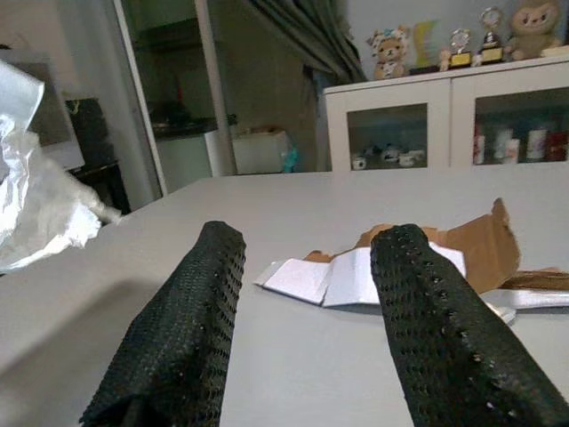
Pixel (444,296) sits 2.7 in from the camera.
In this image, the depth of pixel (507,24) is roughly 45.2 in.
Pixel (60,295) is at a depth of 17.7 in.
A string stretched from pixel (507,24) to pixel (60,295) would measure 55.4 in.
